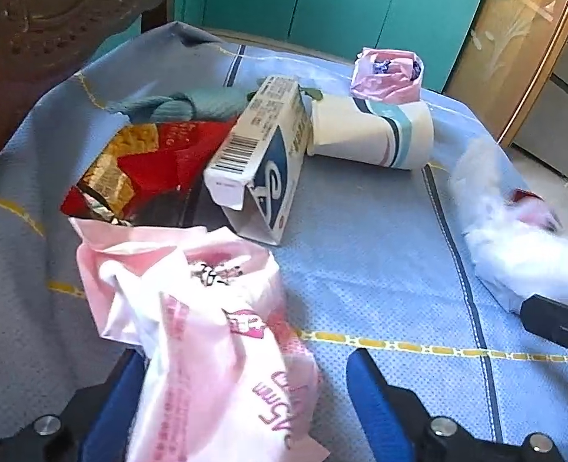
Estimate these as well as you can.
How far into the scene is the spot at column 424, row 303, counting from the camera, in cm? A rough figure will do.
18 centimeters, roughly.
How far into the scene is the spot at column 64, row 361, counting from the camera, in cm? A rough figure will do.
11 centimeters, roughly.
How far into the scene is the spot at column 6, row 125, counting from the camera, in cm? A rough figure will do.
11 centimeters, roughly.
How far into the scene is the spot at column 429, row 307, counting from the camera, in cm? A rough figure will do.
18 centimeters, roughly.
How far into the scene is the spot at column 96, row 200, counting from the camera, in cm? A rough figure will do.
17 centimeters, roughly.
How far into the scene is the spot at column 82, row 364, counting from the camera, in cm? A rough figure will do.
12 centimeters, roughly.
